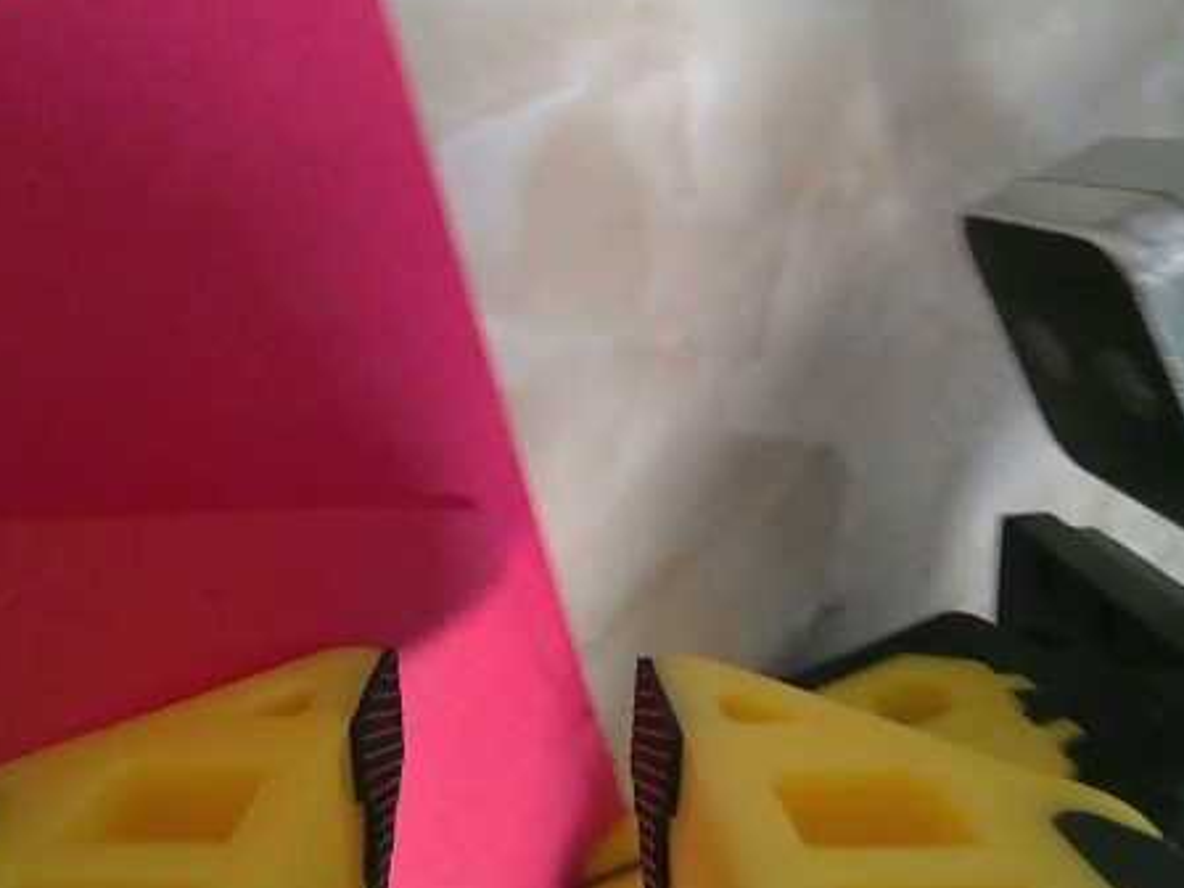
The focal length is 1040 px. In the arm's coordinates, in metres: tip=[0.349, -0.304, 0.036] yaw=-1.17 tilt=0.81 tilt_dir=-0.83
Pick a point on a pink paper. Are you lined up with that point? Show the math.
Pink paper: pixel (85, 366)
Where the gripper would land, going straight down: (407, 638)
Gap right in the picture ≈ -0.029 m
Gap up in the picture ≈ 0.033 m
Picture right, in the arm's axes = (cos(yaw), sin(yaw)) = (cos(-1.17), sin(-1.17)) = (0.390, -0.921)
Picture up, in the arm's axes = (-sin(yaw), cos(yaw)) = (0.921, 0.390)
Move = gap right * picture right + gap up * picture up = -0.029 * (0.390, -0.921) + 0.033 * (0.921, 0.390) = (0.019, 0.040) m
New position = tip + move = (0.349, -0.304) + (0.019, 0.040) = (0.368, -0.264) m
Length of the move = sqrt(0.019^2 + 0.040^2) = 0.044 m
Lined up (within 0.02 m)? 0.044 >= 0.02, so no
